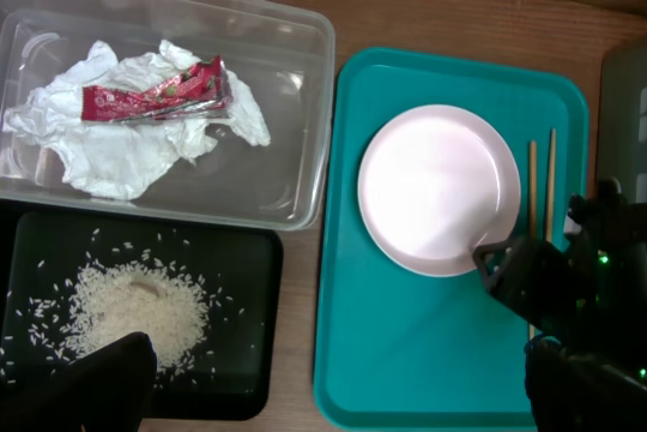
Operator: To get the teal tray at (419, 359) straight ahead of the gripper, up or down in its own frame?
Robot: down
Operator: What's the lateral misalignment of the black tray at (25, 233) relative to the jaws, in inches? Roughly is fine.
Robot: 12 left
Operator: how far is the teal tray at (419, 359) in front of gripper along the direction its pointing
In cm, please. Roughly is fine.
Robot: 25
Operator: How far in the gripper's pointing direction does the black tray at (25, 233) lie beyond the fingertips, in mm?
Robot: 259
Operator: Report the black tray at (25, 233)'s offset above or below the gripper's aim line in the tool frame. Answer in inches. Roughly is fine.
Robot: 4 down
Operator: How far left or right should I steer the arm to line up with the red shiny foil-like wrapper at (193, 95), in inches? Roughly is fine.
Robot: 6 left
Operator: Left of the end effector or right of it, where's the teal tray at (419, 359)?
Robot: right
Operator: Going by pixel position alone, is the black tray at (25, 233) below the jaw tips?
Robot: no
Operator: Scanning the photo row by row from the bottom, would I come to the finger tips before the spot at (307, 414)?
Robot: no
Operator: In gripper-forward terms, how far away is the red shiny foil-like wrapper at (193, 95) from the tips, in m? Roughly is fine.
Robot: 0.30
